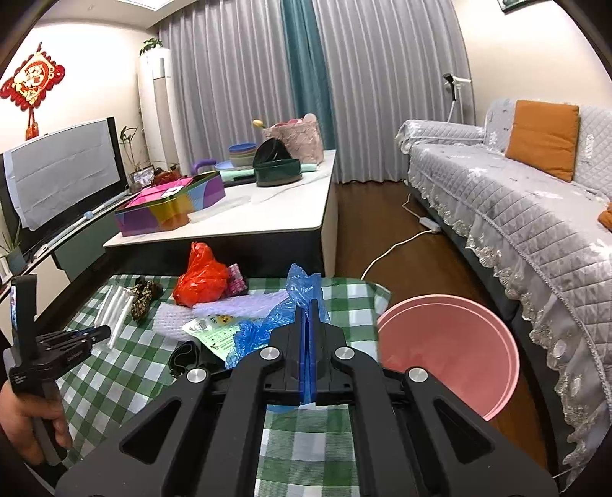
Prompt: How far off is the blue plastic bag at column 302, row 294 from whoever took this picture?
[a] 13.5 cm
[b] 3.9 cm
[c] 25.3 cm
[d] 7.3 cm
Response: a

Prompt: Find the depth of the pink bin at column 451, row 343.
[a] 36.9 cm
[b] 26.0 cm
Response: a

Prompt: If I'm looking through this camera, how far away is pixel column 209, row 281?
[a] 32.5 cm
[b] 66.1 cm
Response: a

Prompt: Estimate depth: pixel column 184, row 369.
[a] 23.9 cm
[b] 12.1 cm
Response: a

Prompt: Pixel column 341, row 88 — depth?
[a] 114.3 cm
[b] 170.6 cm
[c] 76.5 cm
Response: b

Prompt: In this picture, how far from the camera is pixel column 241, row 226?
[a] 40.0 cm
[b] 13.7 cm
[c] 68.5 cm
[d] 23.4 cm
Response: a

Prompt: which one closer to camera, pixel column 345, row 163 or pixel column 289, row 391?
[a] pixel column 289, row 391
[b] pixel column 345, row 163
Response: a

